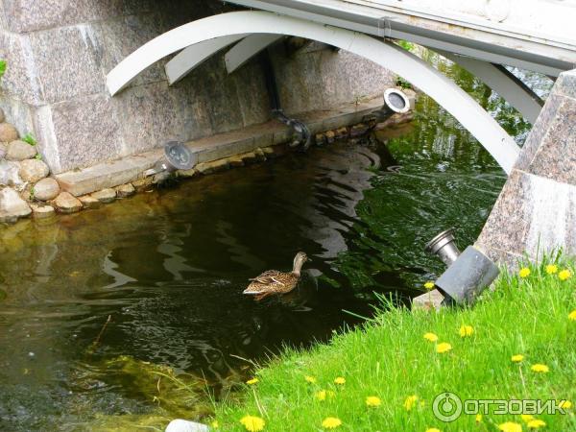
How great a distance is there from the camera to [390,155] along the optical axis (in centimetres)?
1214

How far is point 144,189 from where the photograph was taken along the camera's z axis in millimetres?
10609

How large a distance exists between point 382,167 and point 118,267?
4094 mm

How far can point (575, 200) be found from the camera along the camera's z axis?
520cm

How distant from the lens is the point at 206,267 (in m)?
8.77

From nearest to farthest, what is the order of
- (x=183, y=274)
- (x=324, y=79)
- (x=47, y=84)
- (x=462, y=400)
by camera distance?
(x=462, y=400)
(x=183, y=274)
(x=47, y=84)
(x=324, y=79)

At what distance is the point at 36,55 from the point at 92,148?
1.19 meters

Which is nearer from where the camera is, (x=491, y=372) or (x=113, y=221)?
(x=491, y=372)

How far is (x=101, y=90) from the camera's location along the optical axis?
10.6 m

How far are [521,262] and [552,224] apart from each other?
0.28 meters

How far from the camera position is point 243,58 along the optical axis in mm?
11633

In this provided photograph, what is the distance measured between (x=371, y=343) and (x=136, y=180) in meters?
6.09

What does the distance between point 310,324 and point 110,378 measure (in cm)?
175

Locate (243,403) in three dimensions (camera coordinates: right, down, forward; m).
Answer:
(-0.26, 1.11, 5.55)

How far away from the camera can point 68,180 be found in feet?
33.4

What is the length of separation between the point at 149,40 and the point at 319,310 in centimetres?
469

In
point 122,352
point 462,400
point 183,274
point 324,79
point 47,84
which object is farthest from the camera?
point 324,79

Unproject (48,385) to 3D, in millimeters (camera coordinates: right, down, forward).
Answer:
(-1707, 1207, 6676)

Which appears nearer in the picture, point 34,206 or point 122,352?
point 122,352

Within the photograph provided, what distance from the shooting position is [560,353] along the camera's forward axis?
4.04 metres

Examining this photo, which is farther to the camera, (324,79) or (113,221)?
(324,79)

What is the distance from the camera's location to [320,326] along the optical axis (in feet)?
25.1

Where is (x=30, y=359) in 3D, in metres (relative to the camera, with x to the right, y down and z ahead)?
(-1.94, 1.08, 7.04)
